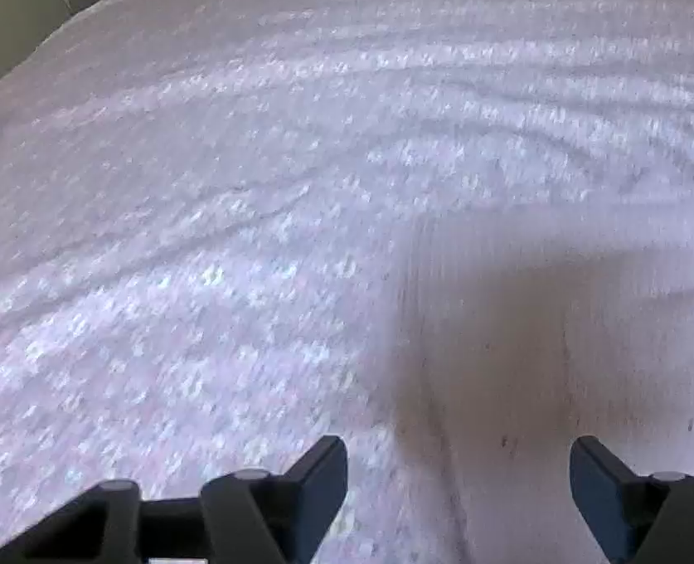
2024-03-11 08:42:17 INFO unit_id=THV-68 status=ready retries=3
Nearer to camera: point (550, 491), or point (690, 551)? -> Point (690, 551)
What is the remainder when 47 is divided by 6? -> Five
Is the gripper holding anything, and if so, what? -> Nothing that can be seen
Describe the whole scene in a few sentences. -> A pale lilac fabric with a small floral print is spread over a broad surface that looks like a bed, with soft creases running across it. A plainer, pinkish-beige cloth with a few small dark marks lies at the lower right. Two dark gripper fingers reach in from the bottom edge.
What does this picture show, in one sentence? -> It shows a gripper's dark fingers above a pale floral-patterned cloth with a plainer piece of fabric lying on it.
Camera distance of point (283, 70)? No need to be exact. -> Approximately 528 millimeters
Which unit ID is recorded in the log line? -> The recorded unit ID is THV-68.
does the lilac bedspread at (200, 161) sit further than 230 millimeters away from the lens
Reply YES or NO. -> YES
